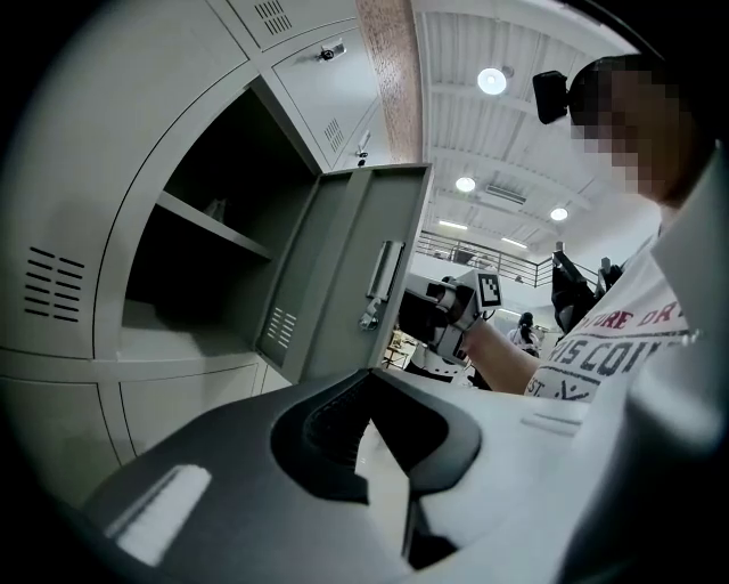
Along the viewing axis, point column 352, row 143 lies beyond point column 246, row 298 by 63 millimeters.
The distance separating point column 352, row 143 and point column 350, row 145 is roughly 15 millimeters.
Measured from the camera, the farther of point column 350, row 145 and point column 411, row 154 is point column 411, row 154.
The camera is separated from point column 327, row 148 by 329 millimeters.
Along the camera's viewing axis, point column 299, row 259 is 319 millimeters out.
